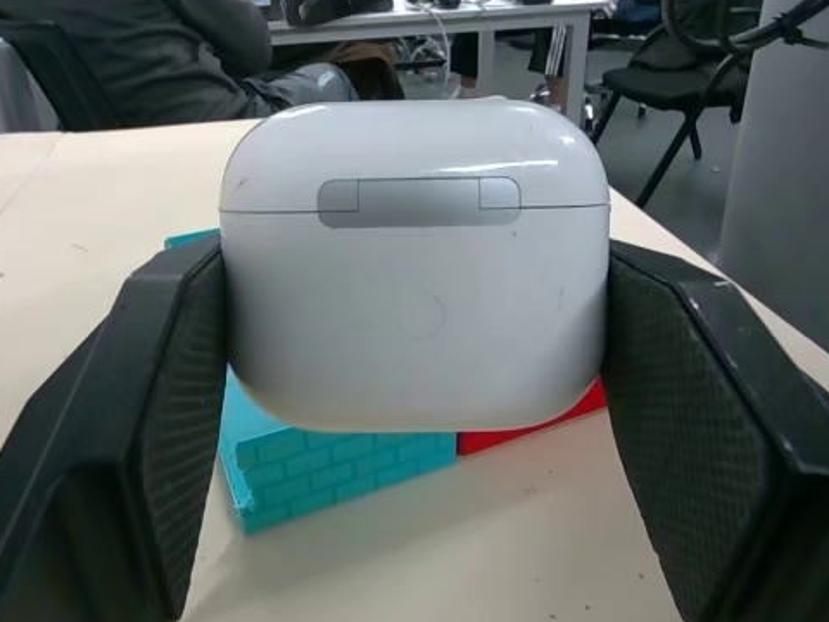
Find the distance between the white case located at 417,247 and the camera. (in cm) 8.7
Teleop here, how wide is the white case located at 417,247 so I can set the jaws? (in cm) 5.0
